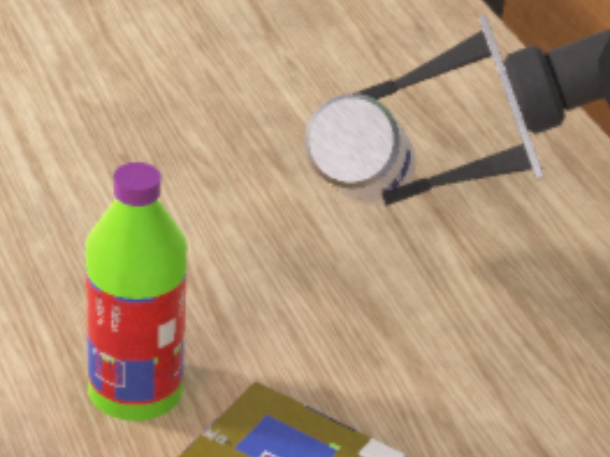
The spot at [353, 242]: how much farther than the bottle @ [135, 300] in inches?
9.4 inches
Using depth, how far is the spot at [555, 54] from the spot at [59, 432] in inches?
17.0 inches
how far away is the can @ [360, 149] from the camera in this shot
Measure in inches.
46.7 inches
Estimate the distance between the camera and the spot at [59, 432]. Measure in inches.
46.3 inches
